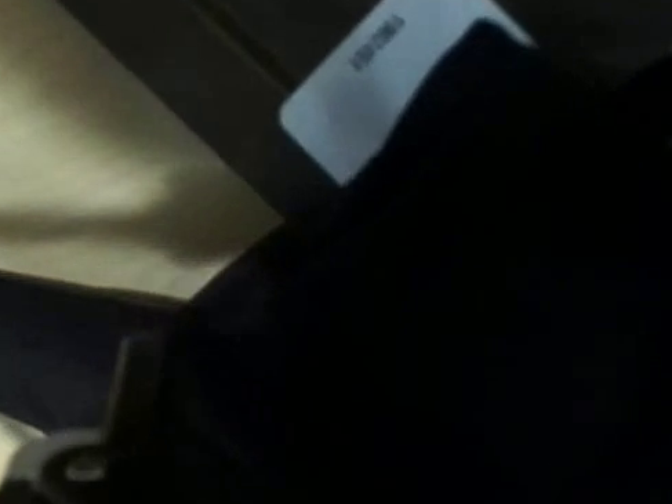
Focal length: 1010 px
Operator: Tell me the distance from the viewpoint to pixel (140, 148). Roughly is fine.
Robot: The depth is 0.19 metres.
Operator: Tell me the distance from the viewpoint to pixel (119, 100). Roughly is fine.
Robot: The depth is 0.19 metres.
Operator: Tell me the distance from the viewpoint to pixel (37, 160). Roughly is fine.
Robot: The depth is 0.19 metres.
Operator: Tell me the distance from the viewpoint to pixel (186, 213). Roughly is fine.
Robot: The depth is 0.19 metres.
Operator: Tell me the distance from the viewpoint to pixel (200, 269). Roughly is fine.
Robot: The depth is 0.20 metres.
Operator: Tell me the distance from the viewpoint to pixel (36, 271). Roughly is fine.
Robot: The depth is 0.20 metres.
